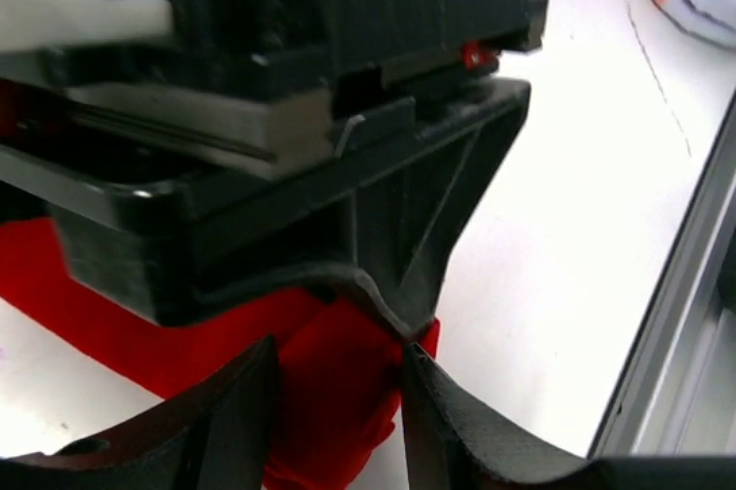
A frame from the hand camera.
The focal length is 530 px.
1. If the metal rail at pixel [698, 303] were nudged slightly to the right in the image, would the gap between it and the red sock at pixel [50, 294] in the photo shrink?
no
2. Scanning this image right to left, as in Arabic, would you reach the red sock at pixel [50, 294] before or after the centre?
after
3. Which direction, right or left, do you sweep the metal rail at pixel [698, 303] to get it closer to the gripper, as the camera sees it?
left
4. Sorting items by how far they are from the camera, closest first, does the metal rail at pixel [698, 303] come after the red sock at pixel [50, 294]?
yes
